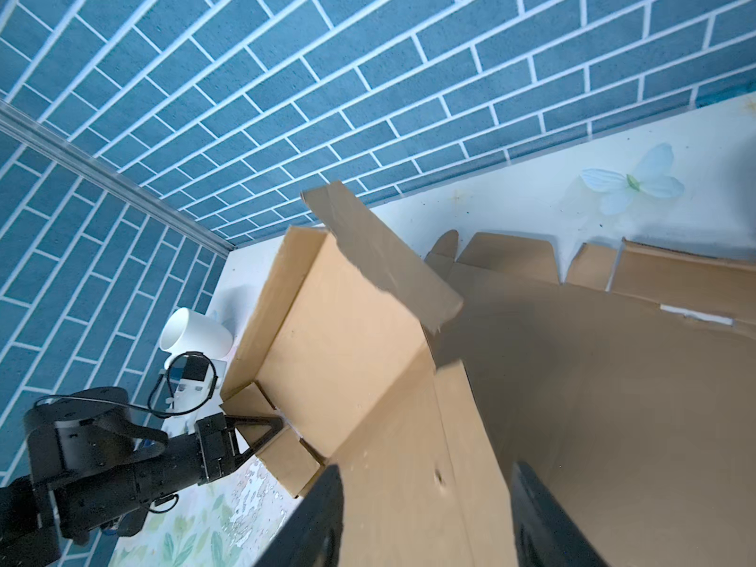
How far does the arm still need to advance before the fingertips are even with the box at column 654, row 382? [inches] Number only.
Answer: 7.2
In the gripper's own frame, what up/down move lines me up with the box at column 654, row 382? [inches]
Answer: 4.9 down
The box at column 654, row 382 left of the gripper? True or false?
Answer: False.
